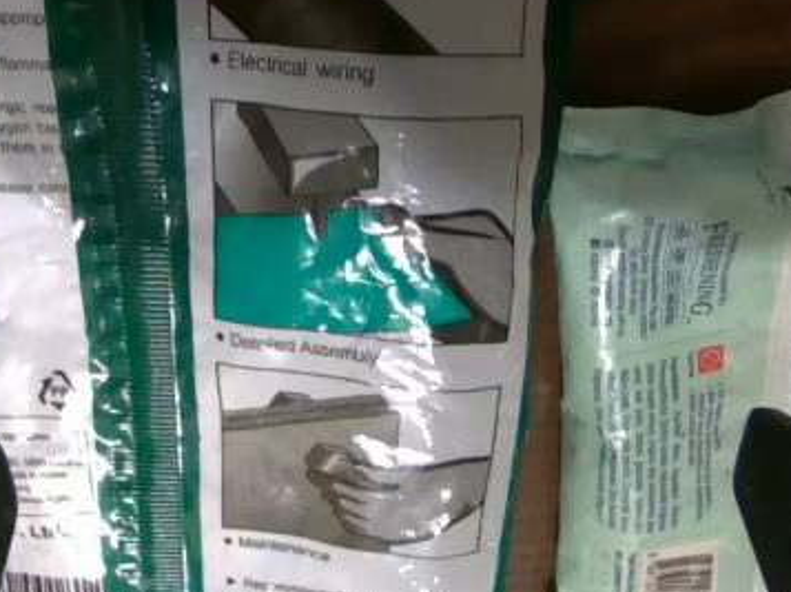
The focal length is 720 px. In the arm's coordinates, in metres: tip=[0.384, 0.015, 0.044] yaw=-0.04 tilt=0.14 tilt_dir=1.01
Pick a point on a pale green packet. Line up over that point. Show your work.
Pale green packet: pixel (710, 218)
Where the gripper would land: (344, 367)
Gap right in the picture ≈ 0.062 m
Gap up in the picture ≈ 0.027 m
Picture right, in the arm's axes = (cos(yaw), sin(yaw)) = (cos(-0.04), sin(-0.04)) = (0.999, -0.040)
Picture up, in the arm's axes = (-sin(yaw), cos(yaw)) = (0.040, 0.999)
Move = gap right · picture right + gap up · picture up = 0.062 · (0.999, -0.040) + 0.027 · (0.040, 0.999) = (0.063, 0.024) m
Target = tip + move = (0.384, 0.015) + (0.063, 0.024) = (0.447, 0.039) m
Length of the move = √(0.063² + 0.024²) = 0.067 m
Lined up before the move (within 0.02 m)? 0.067 ≥ 0.02, so no
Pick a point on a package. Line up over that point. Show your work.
Package: pixel (785, 213)
Where the gripper would land: (344, 367)
Gap right in the picture ≈ 0.075 m
Gap up in the picture ≈ 0.027 m
Picture right, in the arm's axes = (cos(yaw), sin(yaw)) = (cos(-0.04), sin(-0.04)) = (0.999, -0.040)
Picture up, in the arm's axes = (-sin(yaw), cos(yaw)) = (0.040, 0.999)
Move = gap right · picture right + gap up · picture up = 0.075 · (0.999, -0.040) + 0.027 · (0.040, 0.999) = (0.076, 0.024) m
Target = tip + move = (0.384, 0.015) + (0.076, 0.024) = (0.460, 0.039) m
Length of the move = √(0.076² + 0.024²) = 0.080 m
Lined up before the move (within 0.02 m)? 0.080 ≥ 0.02, so no
